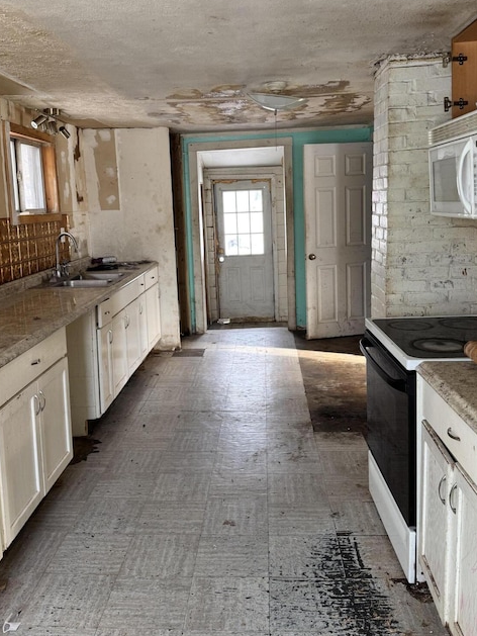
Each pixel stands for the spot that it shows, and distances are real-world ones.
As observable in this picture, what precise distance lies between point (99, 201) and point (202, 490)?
343cm

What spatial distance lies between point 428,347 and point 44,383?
1698mm

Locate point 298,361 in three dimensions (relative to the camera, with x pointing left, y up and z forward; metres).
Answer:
(-0.54, -0.39, 5.22)

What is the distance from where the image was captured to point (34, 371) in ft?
8.30

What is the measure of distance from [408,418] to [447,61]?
1.86 metres

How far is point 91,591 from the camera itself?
223cm

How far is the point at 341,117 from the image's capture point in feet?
17.5

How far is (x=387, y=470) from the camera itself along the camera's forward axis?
2.43 metres

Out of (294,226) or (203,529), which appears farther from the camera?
(294,226)

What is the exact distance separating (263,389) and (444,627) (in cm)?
268

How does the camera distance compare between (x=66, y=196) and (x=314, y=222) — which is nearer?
(x=66, y=196)

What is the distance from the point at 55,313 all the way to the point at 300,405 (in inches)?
75.3

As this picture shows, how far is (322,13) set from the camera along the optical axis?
2.25m

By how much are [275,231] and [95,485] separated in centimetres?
485

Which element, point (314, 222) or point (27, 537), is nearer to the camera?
point (27, 537)

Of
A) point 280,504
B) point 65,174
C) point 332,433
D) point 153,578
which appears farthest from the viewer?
point 65,174

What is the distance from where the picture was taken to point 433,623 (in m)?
2.03

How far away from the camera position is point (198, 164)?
6.28m

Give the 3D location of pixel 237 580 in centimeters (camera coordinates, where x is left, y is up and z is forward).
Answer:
(0, -101, 227)

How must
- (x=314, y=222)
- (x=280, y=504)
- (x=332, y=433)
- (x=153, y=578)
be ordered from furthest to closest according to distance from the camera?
(x=314, y=222), (x=332, y=433), (x=280, y=504), (x=153, y=578)

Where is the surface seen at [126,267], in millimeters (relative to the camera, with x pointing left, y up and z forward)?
(1001, 455, 5095)

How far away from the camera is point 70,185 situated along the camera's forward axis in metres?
4.96

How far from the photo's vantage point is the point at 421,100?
2.89 m
